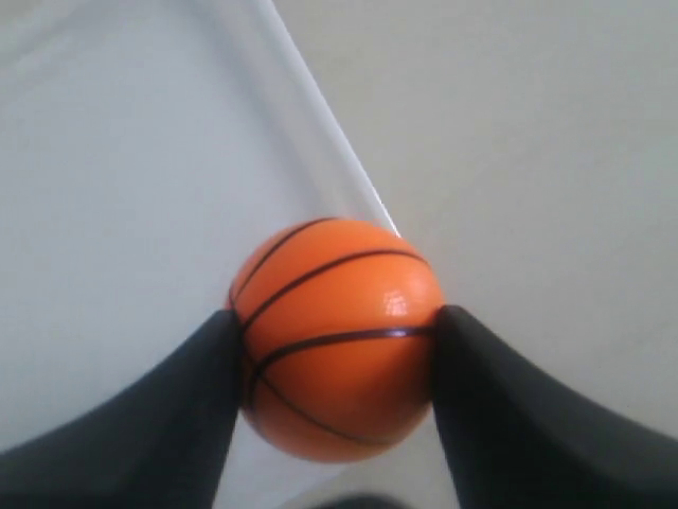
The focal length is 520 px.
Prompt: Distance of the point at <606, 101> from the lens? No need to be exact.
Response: The point at <606, 101> sits about 20 centimetres away.

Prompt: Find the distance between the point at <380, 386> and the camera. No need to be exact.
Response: About 11 centimetres.

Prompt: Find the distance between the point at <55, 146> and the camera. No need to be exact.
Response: Approximately 20 centimetres.

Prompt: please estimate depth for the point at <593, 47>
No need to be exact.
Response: I'd say 19 centimetres.

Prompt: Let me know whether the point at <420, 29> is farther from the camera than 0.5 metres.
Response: No.

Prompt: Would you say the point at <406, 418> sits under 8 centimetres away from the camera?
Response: No.

